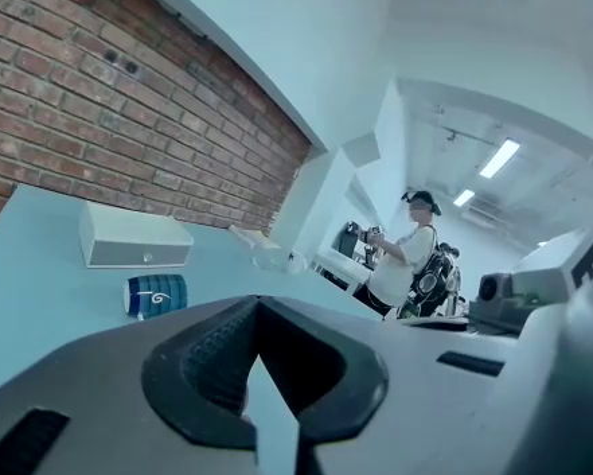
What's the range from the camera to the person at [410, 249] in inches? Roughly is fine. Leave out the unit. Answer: 59
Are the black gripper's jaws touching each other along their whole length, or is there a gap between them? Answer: There is a gap between the jaws.
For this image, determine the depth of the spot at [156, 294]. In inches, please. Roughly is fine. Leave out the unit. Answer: 10
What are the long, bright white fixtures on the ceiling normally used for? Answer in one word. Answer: Lighting
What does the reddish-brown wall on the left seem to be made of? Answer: Bricks and mortar
